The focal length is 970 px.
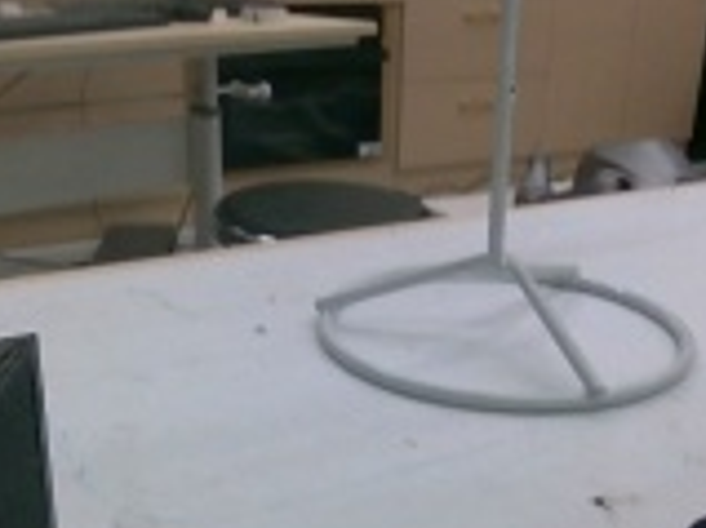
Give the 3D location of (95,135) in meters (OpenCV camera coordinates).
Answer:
(-0.504, -0.248, 1.896)

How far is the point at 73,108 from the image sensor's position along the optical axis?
2.543m

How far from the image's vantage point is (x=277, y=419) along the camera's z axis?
294 mm

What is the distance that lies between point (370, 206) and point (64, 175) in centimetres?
72.9

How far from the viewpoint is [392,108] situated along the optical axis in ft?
10.057

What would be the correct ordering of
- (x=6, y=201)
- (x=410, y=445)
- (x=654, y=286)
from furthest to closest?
(x=6, y=201) → (x=654, y=286) → (x=410, y=445)

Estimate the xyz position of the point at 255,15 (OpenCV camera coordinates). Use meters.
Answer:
(-0.177, -0.441, 1.765)

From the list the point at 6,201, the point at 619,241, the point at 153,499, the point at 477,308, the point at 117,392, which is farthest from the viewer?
the point at 6,201

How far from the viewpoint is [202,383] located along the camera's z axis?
317 mm

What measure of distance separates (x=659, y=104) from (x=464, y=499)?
138.56 inches

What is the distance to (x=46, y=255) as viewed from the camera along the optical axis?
252.0cm

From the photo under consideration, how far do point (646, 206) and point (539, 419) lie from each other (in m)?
0.290

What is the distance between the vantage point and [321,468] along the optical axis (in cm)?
26.7

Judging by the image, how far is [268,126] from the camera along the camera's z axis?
2910 millimetres

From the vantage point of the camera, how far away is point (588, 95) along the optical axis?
3374mm

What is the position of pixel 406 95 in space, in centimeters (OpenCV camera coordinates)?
(16.1, -51.8, 305.9)

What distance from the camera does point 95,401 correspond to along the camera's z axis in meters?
0.302

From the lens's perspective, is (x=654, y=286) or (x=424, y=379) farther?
(x=654, y=286)

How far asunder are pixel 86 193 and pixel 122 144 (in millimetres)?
122

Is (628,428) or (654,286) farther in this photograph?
(654,286)

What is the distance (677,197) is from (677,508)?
36.0 cm

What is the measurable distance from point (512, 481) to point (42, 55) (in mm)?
1251

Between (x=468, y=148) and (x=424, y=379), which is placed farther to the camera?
(x=468, y=148)
